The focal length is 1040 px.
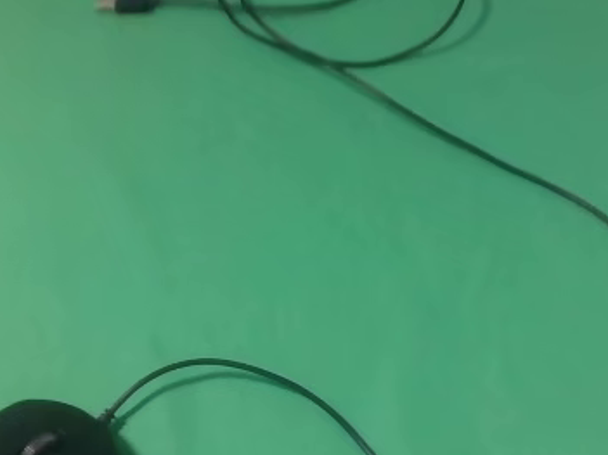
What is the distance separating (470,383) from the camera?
420 mm

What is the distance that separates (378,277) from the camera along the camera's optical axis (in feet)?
1.505

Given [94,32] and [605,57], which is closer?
[605,57]

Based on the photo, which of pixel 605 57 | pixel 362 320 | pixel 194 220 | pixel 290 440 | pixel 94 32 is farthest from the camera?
pixel 94 32

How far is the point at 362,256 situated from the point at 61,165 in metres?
0.164

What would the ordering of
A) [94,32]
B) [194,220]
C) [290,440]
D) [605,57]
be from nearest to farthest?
1. [290,440]
2. [194,220]
3. [605,57]
4. [94,32]

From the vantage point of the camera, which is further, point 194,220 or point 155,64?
point 155,64

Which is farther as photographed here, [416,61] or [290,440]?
[416,61]

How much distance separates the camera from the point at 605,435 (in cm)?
39.9

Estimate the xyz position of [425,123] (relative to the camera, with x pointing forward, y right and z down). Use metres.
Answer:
(0.513, 0.059, -0.051)

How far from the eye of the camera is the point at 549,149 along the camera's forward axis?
49.9 centimetres

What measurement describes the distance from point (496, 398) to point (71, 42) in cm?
31.8

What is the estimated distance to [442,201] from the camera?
0.485 meters

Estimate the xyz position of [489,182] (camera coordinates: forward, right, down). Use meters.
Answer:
(0.489, 0.087, -0.021)

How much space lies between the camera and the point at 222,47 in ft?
1.874

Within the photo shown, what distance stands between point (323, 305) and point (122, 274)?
0.095m

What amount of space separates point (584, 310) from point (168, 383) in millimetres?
176

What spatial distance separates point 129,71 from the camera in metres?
0.566

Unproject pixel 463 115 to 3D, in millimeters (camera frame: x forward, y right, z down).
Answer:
(520, 79, -56)

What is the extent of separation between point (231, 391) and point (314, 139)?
14.9cm

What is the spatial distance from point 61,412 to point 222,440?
64 mm

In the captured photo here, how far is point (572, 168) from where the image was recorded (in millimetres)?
490

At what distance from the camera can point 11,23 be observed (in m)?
0.602
